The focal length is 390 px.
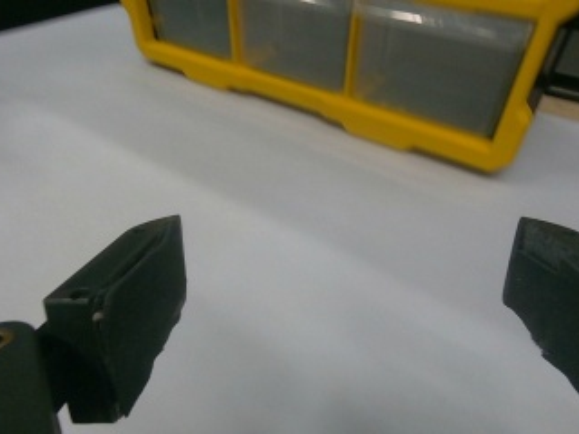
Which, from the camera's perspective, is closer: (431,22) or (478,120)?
(431,22)

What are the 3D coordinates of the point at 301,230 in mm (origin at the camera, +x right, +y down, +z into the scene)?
(8, 8, 246)

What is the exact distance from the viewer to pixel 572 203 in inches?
10.25

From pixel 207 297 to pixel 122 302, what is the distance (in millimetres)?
146

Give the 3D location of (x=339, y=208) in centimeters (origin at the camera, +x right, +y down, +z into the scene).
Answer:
(3.3, -0.5, 26.1)

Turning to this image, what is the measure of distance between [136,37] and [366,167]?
303mm

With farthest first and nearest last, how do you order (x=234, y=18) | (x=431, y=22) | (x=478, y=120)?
(x=234, y=18) > (x=478, y=120) > (x=431, y=22)

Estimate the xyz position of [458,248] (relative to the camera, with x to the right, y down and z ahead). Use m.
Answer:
(0.102, 0.019, 0.233)

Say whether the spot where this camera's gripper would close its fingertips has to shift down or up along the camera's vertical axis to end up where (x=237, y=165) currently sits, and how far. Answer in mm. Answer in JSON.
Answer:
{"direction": "up", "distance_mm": 45}

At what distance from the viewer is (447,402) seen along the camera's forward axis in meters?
0.168

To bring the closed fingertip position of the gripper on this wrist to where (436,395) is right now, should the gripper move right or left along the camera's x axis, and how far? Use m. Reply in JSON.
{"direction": "right", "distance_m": 0.052}

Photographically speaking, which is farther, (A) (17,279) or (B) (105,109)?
(B) (105,109)

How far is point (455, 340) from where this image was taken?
0.189m

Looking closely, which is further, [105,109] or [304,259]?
[105,109]

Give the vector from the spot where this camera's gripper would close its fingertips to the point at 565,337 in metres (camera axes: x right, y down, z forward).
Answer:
(0.040, 0.017, -0.038)

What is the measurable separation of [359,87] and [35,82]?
33.2cm

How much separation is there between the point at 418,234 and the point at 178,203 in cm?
15.9

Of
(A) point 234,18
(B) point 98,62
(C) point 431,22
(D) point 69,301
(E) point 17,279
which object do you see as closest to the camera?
(D) point 69,301

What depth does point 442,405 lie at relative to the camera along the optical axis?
0.548ft

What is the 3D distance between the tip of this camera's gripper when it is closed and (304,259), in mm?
119

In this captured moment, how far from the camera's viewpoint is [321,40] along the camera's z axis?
1.024 ft

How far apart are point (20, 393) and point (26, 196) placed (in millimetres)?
269

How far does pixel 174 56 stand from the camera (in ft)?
1.338

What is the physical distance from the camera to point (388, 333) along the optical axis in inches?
7.59

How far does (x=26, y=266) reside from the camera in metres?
0.228

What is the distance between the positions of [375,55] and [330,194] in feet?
0.370

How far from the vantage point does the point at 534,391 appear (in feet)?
0.556
